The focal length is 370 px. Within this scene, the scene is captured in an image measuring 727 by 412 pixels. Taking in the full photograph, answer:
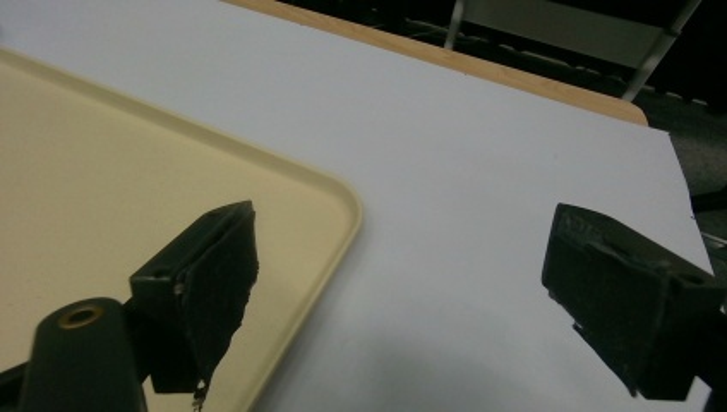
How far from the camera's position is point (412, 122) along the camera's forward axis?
0.32m

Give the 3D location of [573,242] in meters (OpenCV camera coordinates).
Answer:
(0.047, 0.008, 0.083)

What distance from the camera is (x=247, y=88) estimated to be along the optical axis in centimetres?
32.7

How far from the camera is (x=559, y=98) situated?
1.386ft

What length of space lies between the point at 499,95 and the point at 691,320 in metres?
0.34

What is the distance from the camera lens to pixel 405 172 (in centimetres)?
27.2

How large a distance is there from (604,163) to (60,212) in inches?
15.23

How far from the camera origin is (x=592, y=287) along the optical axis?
79 mm

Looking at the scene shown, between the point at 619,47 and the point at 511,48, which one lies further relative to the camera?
the point at 511,48

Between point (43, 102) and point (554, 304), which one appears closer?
point (554, 304)

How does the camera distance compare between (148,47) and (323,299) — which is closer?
(323,299)

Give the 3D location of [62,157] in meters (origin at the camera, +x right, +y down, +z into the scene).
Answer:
(-0.198, -0.032, 0.243)

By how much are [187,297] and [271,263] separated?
14.1 centimetres

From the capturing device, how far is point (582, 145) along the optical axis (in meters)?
0.32

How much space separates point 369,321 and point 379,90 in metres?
0.23

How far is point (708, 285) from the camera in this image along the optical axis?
0.200 ft

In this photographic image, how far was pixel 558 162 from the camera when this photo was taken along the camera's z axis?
30.0cm

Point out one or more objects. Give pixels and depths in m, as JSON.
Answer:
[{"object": "bare beige tray", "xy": [110, 187], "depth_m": 0.229}, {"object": "pale blue mat", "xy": [479, 172], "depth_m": 0.281}]
